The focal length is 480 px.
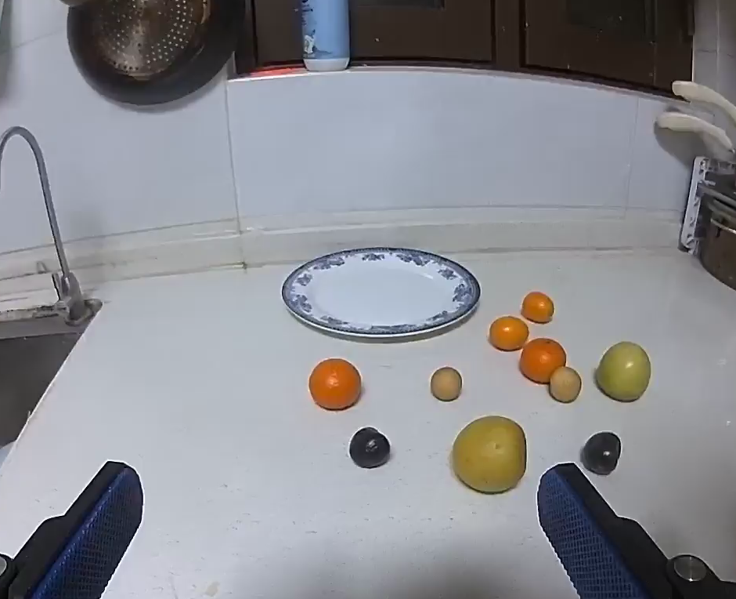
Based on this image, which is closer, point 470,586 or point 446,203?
point 470,586

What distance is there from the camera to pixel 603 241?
0.684 metres

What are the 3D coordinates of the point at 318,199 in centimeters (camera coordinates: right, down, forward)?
(-6.4, -13.1, 61.9)

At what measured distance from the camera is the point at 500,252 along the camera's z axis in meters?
0.668

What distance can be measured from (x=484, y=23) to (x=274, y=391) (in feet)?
1.878

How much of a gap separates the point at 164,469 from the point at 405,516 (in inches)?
6.78

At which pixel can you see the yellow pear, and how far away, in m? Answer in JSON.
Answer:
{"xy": [488, 454], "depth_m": 0.274}

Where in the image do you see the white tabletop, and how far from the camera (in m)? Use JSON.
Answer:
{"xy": [268, 503], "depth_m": 0.284}

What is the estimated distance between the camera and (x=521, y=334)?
0.432 m

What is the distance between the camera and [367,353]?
1.450 ft

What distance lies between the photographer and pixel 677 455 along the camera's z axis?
1.004 feet

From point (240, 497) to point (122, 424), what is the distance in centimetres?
13.5

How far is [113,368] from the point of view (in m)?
0.419

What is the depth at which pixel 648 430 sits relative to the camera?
333 millimetres

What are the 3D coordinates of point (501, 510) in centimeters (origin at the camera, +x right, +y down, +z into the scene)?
(8.6, 13.2, 27.6)

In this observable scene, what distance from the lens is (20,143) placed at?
0.509 m

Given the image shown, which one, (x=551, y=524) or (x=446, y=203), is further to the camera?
(x=446, y=203)

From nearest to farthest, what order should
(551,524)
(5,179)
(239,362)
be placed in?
1. (551,524)
2. (239,362)
3. (5,179)

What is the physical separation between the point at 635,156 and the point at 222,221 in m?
0.620
